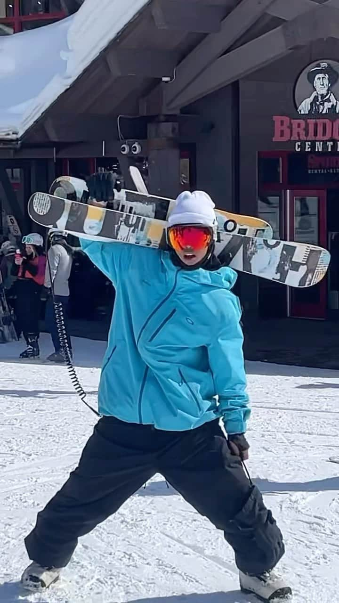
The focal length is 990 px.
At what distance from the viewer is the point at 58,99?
10906 millimetres

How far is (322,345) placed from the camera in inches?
476

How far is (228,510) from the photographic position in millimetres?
3791

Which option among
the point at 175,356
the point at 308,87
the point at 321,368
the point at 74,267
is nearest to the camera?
the point at 175,356

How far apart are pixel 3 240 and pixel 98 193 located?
37.9 feet

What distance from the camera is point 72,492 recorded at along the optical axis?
3838mm

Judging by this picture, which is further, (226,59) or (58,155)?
(58,155)

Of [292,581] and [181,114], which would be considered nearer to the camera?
[292,581]

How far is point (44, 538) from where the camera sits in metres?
3.90

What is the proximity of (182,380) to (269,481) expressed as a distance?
6.96ft

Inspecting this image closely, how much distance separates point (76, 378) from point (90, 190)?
4.60 ft

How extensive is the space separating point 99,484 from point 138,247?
924 mm

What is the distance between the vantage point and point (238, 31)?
10227 millimetres

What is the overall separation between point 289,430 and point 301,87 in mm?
6319

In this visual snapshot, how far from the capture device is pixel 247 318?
14266 mm

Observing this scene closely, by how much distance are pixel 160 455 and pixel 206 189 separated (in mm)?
9388

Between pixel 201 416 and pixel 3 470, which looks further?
pixel 3 470

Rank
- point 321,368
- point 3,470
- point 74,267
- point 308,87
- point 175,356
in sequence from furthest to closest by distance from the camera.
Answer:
point 74,267 > point 308,87 > point 321,368 > point 3,470 > point 175,356

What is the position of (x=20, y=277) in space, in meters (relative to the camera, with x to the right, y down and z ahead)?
(-1.66, -0.27, 11.07)

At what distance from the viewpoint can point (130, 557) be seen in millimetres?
4461

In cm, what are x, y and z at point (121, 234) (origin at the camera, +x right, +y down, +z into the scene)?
(-19, -26, 386)

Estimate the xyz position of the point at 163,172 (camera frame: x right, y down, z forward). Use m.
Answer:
(-0.06, -1.39, 10.67)

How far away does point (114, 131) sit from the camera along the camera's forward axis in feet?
38.3
